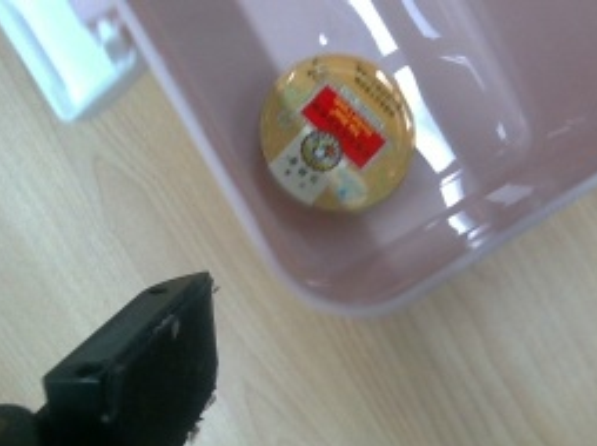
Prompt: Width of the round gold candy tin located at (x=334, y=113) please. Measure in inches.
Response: 2.6 in

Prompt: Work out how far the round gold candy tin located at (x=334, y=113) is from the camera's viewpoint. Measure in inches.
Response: 8.5 in

